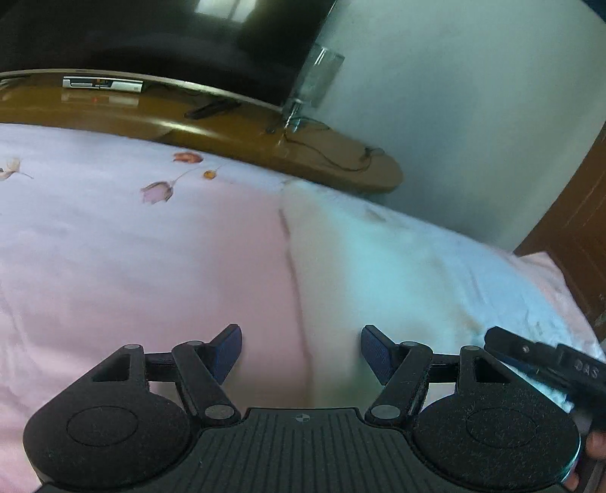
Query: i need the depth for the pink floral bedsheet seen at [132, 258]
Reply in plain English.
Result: The camera is separated from the pink floral bedsheet seen at [132, 258] by 0.165m.
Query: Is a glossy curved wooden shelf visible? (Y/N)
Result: Y.
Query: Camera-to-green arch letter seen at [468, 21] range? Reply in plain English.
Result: I don't see a green arch letter.
